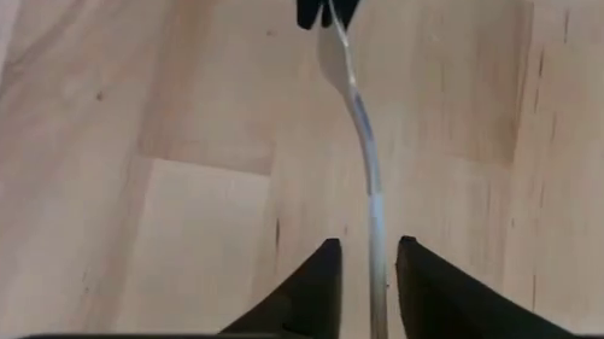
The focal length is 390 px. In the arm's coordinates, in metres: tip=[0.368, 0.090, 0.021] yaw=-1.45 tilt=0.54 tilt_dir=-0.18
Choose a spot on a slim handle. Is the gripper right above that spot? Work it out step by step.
Slim handle: at (368, 173)
Going straight down, the gripper lands at: (351, 251)
Gap right in the image ≈ 0.006 m
Gap up in the image ≈ 0.028 m
Image right, in the arm's axes = (cos(yaw), sin(yaw)) = (cos(-1.45), sin(-1.45)) = (0.121, -0.993)
Image up, in the arm's axes = (-sin(yaw), cos(yaw)) = (0.993, 0.121)
Move = gap right · image right + gap up · image up = 0.006 · (0.121, -0.993) + 0.028 · (0.993, 0.121) = (0.029, -0.003) m
New position = tip + move = (0.368, 0.090) + (0.029, -0.003) = (0.397, 0.087) m
Length of the move = √(0.029² + (-0.003)²) = 0.029 m
Lined up (within 0.02 m)? 0.029 ≥ 0.02, so no
